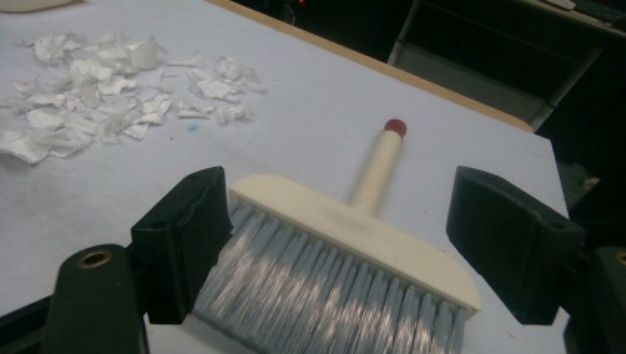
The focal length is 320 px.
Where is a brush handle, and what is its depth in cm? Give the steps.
Pixel: (371, 189)
Endpoints: (368, 161), (391, 170)
Apparent size = sqrt((391 - 368)^2 + (170 - 161)^2) = 25 px
Physical size ≈ 2.1 cm
Distance from the camera = focal length * physical size / apparent size = 320 * 2.1 / 25 = 26.9 cm
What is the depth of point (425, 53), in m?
1.560
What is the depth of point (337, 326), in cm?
16.4
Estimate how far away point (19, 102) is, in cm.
24.0
